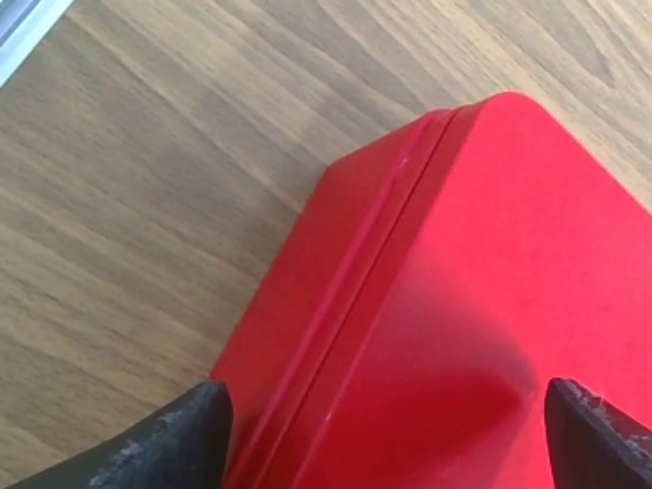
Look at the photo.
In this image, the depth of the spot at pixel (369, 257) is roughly 14.8 centimeters.
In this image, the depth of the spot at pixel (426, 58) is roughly 24.0 centimeters.
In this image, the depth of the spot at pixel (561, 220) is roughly 15.2 centimeters.
